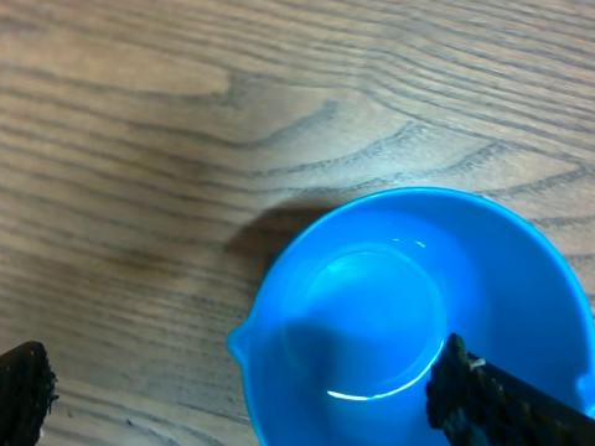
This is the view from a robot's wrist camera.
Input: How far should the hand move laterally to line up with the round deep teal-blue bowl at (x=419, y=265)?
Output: It's 6 cm to the right.
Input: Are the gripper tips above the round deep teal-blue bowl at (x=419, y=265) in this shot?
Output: No.
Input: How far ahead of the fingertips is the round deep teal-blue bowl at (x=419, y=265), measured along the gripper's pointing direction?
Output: The round deep teal-blue bowl at (x=419, y=265) is 5 cm ahead.
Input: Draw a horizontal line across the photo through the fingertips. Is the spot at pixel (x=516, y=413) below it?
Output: Yes.
